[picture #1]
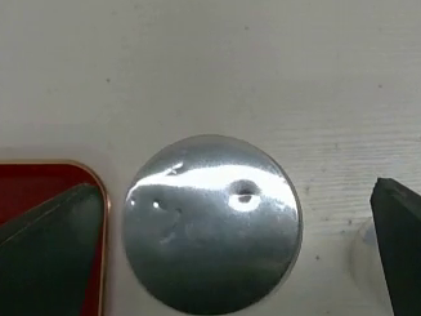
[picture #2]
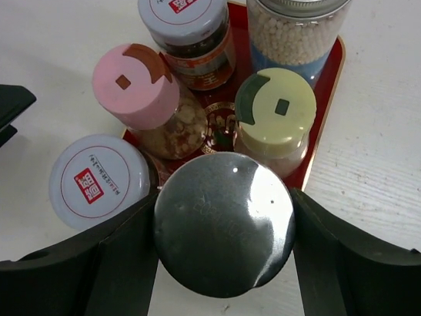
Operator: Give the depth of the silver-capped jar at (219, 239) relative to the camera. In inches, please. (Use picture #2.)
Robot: 4.2 inches.
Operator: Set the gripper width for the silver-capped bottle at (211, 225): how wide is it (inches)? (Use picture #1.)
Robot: 2.2 inches.
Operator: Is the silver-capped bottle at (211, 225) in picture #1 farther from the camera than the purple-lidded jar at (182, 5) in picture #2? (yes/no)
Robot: No.
